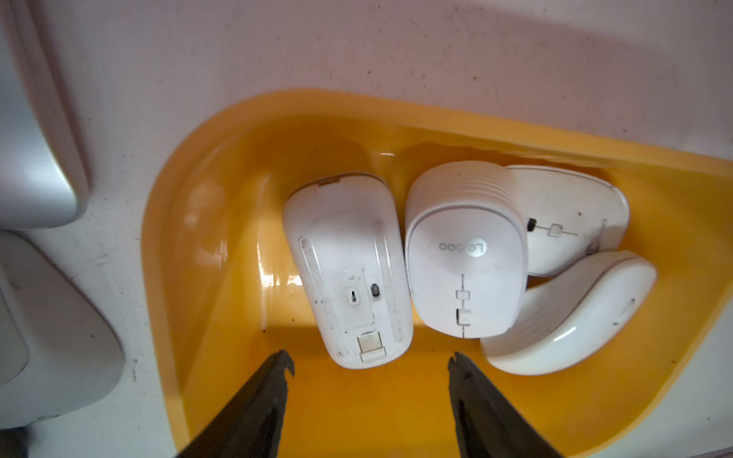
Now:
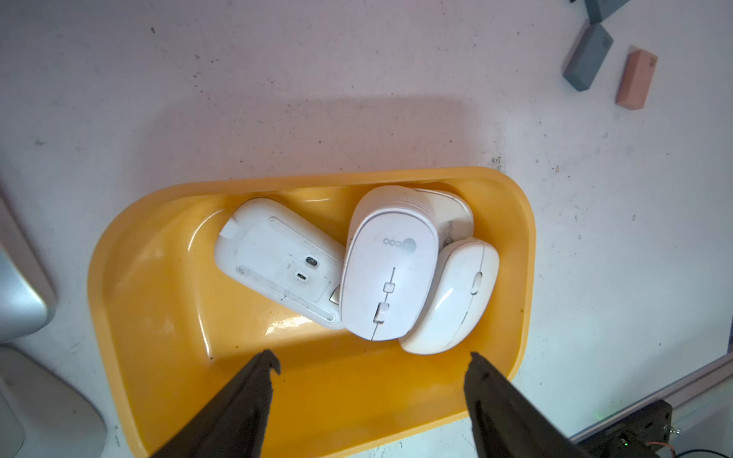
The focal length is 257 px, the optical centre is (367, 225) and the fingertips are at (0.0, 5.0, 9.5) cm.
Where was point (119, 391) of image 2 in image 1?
[164, 341]
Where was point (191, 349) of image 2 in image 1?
[244, 312]
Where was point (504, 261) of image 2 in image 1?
[664, 285]
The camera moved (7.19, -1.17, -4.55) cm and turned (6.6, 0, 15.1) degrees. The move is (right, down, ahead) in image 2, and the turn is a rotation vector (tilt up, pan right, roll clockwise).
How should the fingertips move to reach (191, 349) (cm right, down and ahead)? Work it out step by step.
Same point in image 1: (244, 312)
Lens distortion: small
Corrected for the turn = (244, 312) rotated by (-6.6, 0, -15.1) degrees = (270, 378)
Shift in x = 270 - 191 = 79 px
Pixels from centre = 270 - 367 = -97 px
Depth = (focal length * move right - pixels from centre * move ahead) / shift = (257 * 7.19 - (-97) * (-4.55)) / 79 = (1847.83 - 441.35) / 79 = 1406.48 / 79 = 17.8 cm
Right of the camera ~ -12.3 cm
Down from the camera ~ 8.1 cm
Offset = (right, down, depth) - fingertips = (-12.3, 8.1, 17.8) - (0.0, 5.0, 9.5) = (-12.3, 3.1, 8.3) cm
If I closed now, would that point be between the fingertips? no
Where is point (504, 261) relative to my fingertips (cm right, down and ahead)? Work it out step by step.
Same point in image 1: (664, 285)
Lens distortion: small
Corrected for the turn = (664, 285) rotated by (-6.6, 0, -15.1) degrees = (678, 235)
Shift in x = 678 - 504 = 174 px
Pixels from centre = 678 - 367 = 311 px
Depth = (focal length * move right - pixels from centre * move ahead) / shift = (257 * 7.19 - 311 * (-4.55)) / 174 = (1847.83 - (-1415.05)) / 174 = 3262.88 / 174 = 18.8 cm
Right of the camera = (x - centre x) * depth / focal length = (504 - 367) * 18.8 / 257 = 10.0 cm
Down from the camera = (y - centre y) * depth / focal length = (261 - 225) * 18.8 / 257 = 2.6 cm
Offset = (right, down, depth) - fingertips = (10.0, 2.6, 18.8) - (0.0, 5.0, 9.5) = (10.0, -2.4, 9.3) cm
If I closed now, would that point be between the fingertips? no
